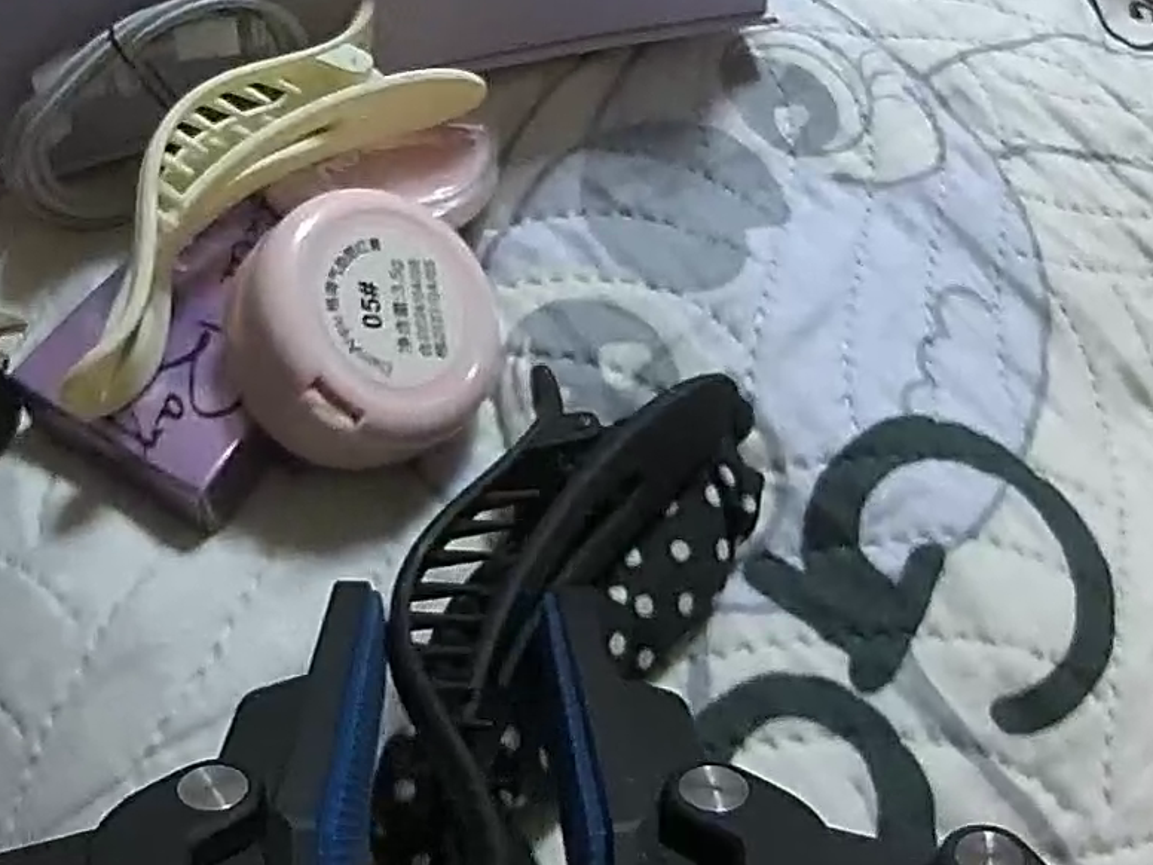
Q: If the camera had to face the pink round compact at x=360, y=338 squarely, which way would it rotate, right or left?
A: left
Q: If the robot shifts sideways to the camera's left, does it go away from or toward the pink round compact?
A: toward
